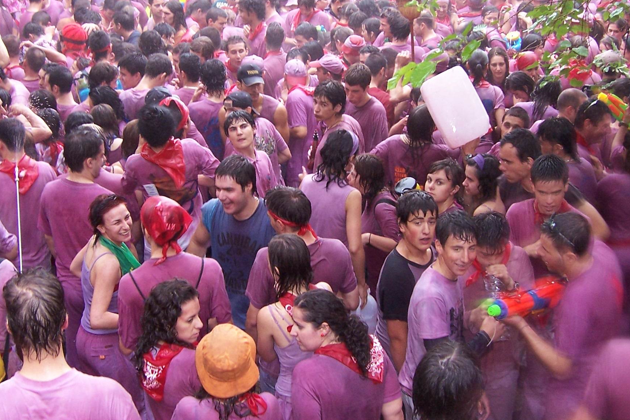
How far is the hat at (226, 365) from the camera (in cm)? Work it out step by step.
Edge pixels: (226, 323), (226, 398)
True size ≈ 27.4 cm
Size in pixels = 398 − 323 = 75 px
Focal length ≈ 970 px
Depth = focal length × true size / size in pixels = 970 × 27.4 / 75 = 354.4 cm
